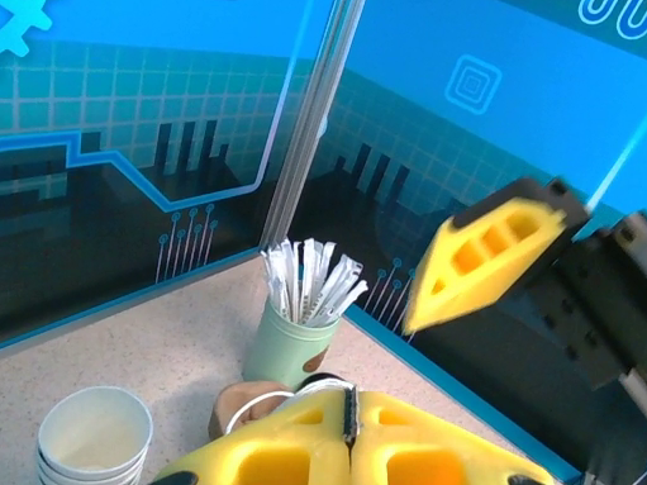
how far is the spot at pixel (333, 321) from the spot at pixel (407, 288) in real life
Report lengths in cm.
28.2

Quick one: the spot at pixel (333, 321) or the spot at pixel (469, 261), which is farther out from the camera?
spot at pixel (333, 321)

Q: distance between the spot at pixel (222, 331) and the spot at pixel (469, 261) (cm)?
69.6

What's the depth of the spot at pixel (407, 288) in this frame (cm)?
93.3

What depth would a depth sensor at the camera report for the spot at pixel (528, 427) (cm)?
85.2

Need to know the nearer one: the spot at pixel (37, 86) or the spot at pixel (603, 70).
spot at pixel (37, 86)

